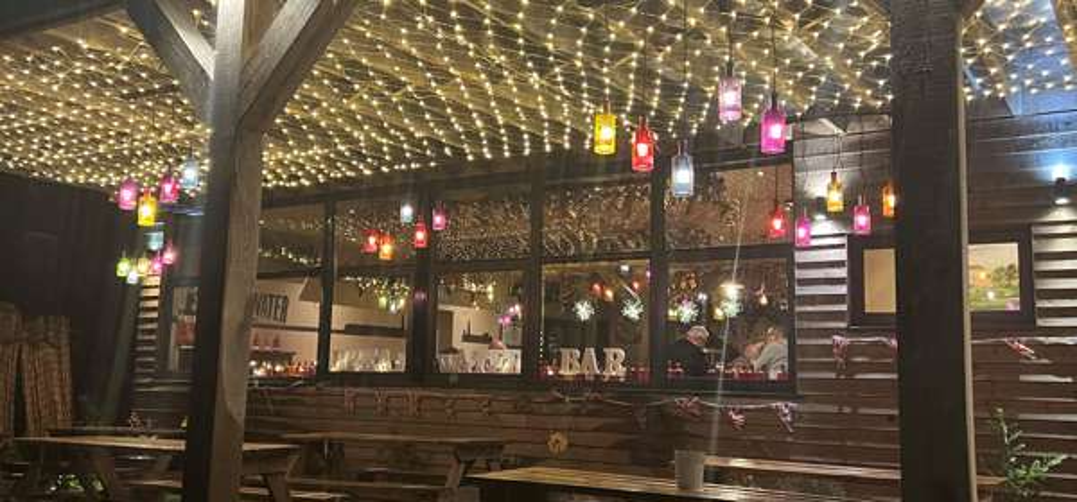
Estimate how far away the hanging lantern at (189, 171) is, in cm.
830.1
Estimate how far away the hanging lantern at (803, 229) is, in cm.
784.0
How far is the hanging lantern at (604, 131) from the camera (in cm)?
634.4
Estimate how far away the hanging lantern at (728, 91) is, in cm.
566.0
